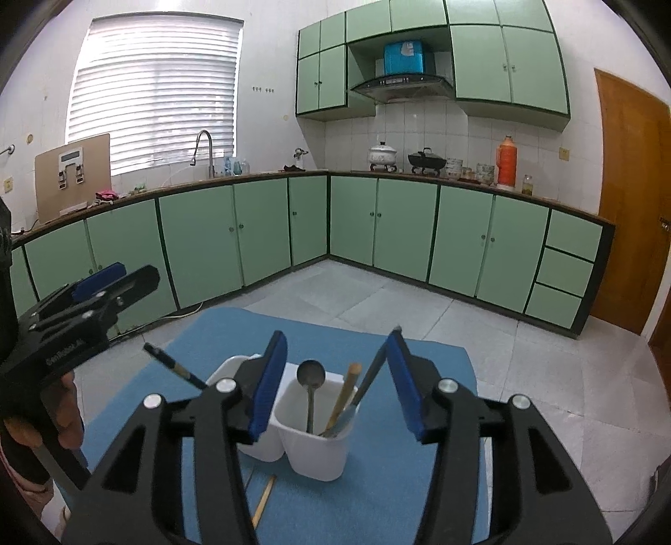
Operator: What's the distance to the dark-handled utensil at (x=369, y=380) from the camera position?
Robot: It's roughly 18 centimeters from the lens.
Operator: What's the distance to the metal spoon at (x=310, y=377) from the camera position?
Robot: It's roughly 24 centimeters from the lens.
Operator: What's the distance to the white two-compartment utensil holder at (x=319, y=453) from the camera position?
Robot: It's roughly 20 centimeters from the lens.
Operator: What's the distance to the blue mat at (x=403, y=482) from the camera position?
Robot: It's roughly 23 centimeters from the lens.
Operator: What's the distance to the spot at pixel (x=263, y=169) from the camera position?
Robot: It's roughly 215 centimeters from the lens.
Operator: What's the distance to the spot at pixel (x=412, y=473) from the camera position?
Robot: It's roughly 24 centimeters from the lens.
